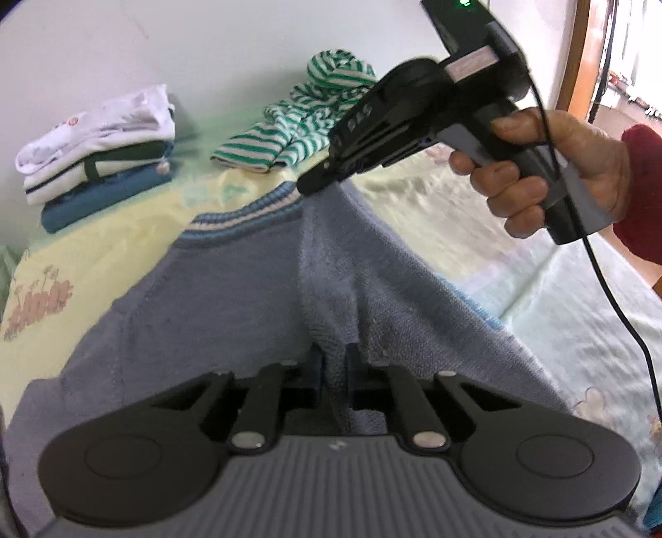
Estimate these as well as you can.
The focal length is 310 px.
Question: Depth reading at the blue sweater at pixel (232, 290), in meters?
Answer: Around 0.241 m.

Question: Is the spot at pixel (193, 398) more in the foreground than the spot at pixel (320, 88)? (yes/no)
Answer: Yes.

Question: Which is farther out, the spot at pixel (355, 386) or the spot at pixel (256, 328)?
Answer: The spot at pixel (256, 328).

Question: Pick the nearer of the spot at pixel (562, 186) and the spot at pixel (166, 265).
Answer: The spot at pixel (562, 186).

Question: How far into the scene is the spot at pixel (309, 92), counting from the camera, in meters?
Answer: Around 0.505 m.

